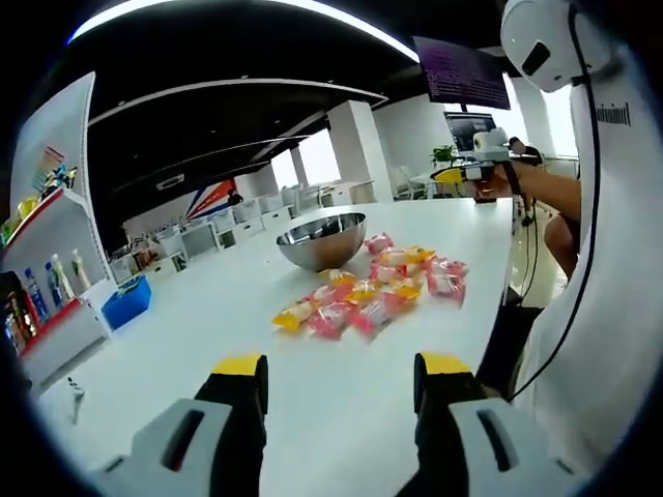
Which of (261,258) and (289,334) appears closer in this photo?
(289,334)

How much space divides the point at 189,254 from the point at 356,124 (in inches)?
148.52

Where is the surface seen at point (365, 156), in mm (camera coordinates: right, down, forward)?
(506, -1903, 4060)

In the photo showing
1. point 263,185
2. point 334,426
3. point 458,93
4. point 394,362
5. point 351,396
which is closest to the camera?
point 334,426

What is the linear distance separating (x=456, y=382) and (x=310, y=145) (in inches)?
229.21

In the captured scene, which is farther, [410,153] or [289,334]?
[410,153]

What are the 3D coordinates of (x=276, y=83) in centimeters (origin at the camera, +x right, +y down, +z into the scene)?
(-98.5, -260.7, 252.4)

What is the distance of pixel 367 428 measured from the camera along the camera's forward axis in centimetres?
13.5

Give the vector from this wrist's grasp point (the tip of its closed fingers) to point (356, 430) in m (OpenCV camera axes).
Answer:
(0.017, 0.096, 0.010)

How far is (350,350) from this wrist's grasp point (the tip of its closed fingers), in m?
0.125

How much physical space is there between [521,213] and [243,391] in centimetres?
361.6

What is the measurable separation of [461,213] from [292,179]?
5527 mm

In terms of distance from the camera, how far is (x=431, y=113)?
376.1cm

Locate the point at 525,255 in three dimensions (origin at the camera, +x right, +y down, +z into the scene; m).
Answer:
(1.808, 0.030, 1.554)

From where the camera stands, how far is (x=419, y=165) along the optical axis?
4495 mm

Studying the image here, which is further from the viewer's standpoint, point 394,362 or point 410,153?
point 410,153

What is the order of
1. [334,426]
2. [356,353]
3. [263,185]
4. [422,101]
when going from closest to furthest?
[334,426] → [356,353] → [422,101] → [263,185]

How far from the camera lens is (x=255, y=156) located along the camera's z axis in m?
5.443

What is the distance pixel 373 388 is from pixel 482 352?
11.4cm

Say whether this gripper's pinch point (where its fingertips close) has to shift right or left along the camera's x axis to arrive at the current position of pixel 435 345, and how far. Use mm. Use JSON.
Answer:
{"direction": "right", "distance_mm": 104}

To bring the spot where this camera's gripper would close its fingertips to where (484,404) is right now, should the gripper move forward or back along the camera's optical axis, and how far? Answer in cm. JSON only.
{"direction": "back", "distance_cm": 7.5}

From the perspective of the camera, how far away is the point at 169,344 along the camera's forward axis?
0.995 feet

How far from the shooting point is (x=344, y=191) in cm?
340.4

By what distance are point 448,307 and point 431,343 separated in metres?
0.066

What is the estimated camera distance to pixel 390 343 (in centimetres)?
22.6

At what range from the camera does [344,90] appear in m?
3.408

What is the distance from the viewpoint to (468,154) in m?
0.837
